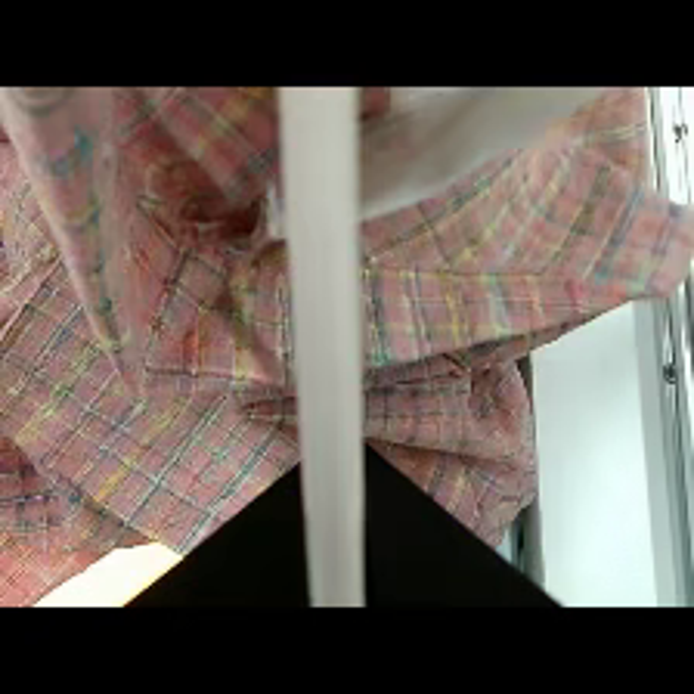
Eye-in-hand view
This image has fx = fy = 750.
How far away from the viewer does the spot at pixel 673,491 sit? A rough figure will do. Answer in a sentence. The camera is 370mm from the spot at pixel 673,491.
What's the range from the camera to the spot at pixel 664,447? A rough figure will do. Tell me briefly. Roughly 372mm.
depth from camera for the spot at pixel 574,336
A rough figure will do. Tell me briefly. Looks like 365mm.
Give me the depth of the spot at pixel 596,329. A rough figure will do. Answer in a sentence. Its depth is about 369mm.
